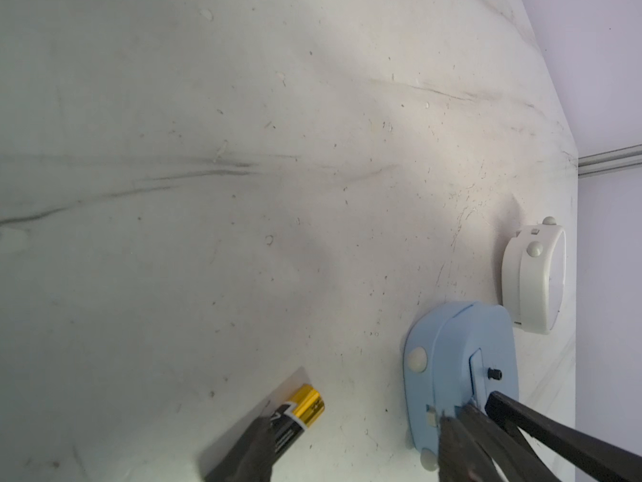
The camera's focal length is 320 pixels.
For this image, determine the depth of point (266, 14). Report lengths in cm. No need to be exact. 15 centimeters
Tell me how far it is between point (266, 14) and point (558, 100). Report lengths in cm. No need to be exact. 59 centimeters
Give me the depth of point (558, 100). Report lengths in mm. 521 millimeters
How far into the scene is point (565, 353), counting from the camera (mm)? 468 millimeters
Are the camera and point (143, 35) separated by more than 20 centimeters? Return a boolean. false
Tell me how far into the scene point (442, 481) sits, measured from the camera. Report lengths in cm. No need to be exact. 9 centimeters
